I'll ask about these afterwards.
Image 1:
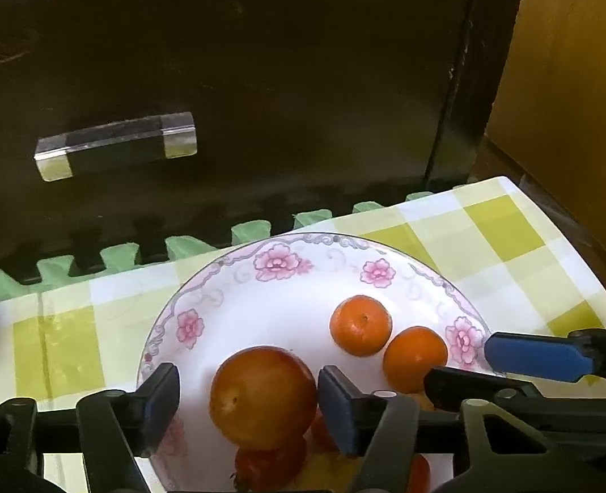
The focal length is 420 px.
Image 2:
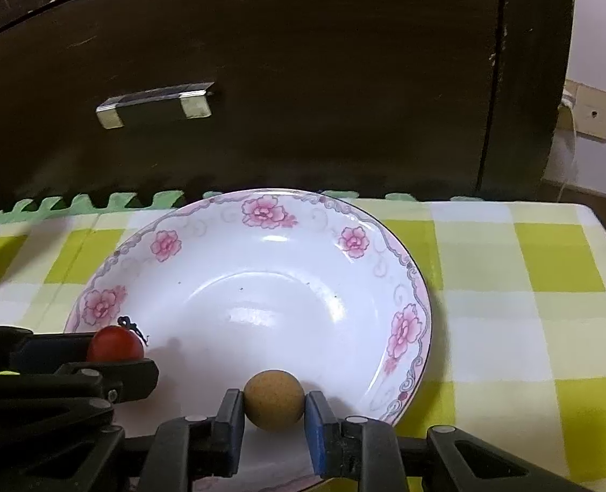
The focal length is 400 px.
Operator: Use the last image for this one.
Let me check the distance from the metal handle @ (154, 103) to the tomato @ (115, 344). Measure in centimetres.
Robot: around 17.2 centimeters
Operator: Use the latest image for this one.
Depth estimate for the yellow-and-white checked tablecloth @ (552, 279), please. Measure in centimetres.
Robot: around 21.3 centimeters
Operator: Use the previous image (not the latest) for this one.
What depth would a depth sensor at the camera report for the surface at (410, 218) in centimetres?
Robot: around 31.5 centimeters
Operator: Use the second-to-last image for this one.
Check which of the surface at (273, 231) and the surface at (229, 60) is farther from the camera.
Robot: the surface at (273, 231)
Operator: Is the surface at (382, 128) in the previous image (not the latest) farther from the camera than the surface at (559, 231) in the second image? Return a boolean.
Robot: true
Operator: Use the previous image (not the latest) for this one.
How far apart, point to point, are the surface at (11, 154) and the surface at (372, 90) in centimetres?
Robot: around 22.6 centimeters
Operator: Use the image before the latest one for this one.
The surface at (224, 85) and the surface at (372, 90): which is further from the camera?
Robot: the surface at (372, 90)
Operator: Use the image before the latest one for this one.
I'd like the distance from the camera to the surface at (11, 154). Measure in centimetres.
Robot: around 20.0 centimeters
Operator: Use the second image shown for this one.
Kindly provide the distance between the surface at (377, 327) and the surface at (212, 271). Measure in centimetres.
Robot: around 10.5 centimeters
